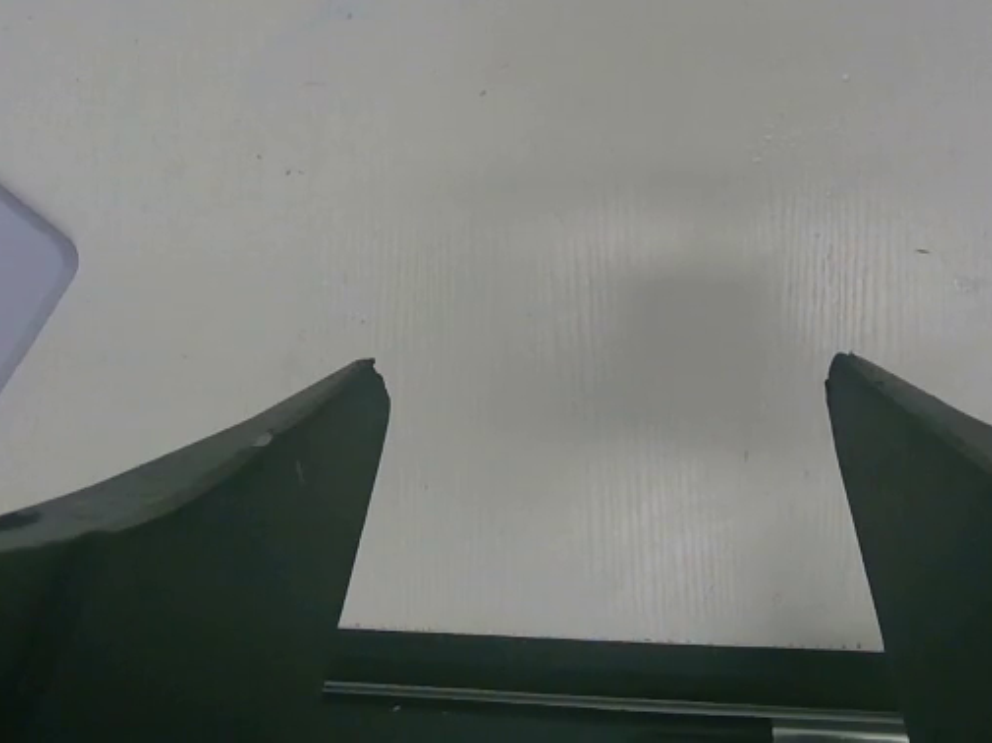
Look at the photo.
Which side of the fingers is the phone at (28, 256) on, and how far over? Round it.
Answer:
Left 30 cm
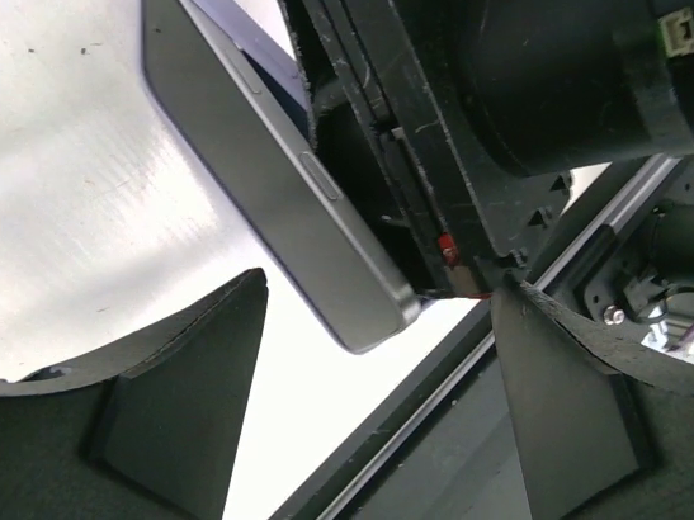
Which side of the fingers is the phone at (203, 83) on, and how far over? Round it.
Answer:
Left 6 cm
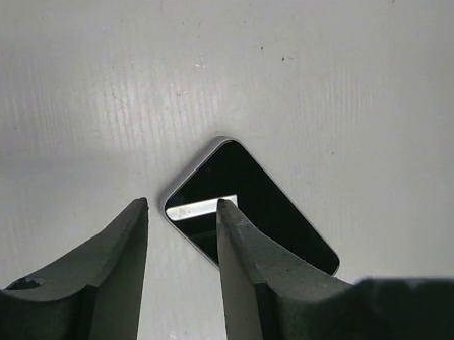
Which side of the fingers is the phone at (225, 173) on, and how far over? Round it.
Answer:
Right 3 cm
